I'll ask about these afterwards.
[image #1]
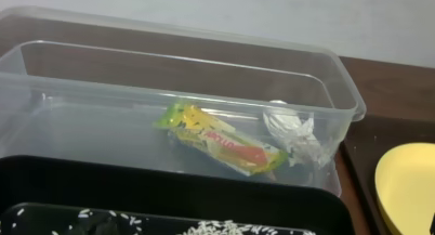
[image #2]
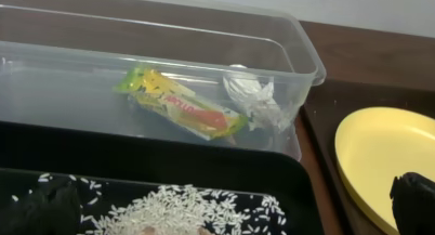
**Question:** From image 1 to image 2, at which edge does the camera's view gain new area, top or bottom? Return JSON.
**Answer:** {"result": "bottom"}

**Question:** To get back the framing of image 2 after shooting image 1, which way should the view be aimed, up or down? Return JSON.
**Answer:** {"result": "down"}

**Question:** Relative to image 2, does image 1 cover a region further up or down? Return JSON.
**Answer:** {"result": "up"}

